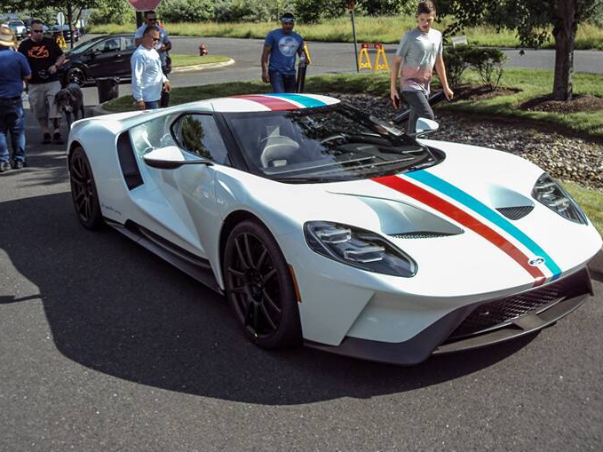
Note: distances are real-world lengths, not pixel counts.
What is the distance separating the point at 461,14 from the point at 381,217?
9333 mm

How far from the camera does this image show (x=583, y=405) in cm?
332

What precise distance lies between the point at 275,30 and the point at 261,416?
829cm

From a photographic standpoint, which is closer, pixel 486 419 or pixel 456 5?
pixel 486 419

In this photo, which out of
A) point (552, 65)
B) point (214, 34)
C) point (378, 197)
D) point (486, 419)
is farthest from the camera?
point (214, 34)

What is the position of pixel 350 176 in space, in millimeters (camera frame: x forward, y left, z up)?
(4164, -290, 296)

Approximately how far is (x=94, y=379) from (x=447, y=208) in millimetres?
2100

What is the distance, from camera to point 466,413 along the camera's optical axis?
327 cm

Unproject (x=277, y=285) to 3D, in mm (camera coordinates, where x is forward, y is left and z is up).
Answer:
(3785, 130, -322)

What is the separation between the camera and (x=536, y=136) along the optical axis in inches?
359

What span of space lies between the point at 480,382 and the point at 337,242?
1.01m

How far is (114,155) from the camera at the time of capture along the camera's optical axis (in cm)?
568

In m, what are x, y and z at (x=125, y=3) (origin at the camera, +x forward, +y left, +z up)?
(53.92, 13.59, 17.16)

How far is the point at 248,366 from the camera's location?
3.81m

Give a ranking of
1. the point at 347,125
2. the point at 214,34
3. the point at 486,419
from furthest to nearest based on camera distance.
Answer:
the point at 214,34
the point at 347,125
the point at 486,419

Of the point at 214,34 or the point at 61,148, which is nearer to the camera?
the point at 61,148

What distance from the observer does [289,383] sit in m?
3.62

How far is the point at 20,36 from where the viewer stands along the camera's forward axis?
4315cm

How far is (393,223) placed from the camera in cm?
363

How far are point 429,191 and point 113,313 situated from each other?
2.21 m

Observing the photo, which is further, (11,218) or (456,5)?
(456,5)

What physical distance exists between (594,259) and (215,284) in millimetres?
2761

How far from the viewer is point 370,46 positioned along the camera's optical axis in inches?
1239
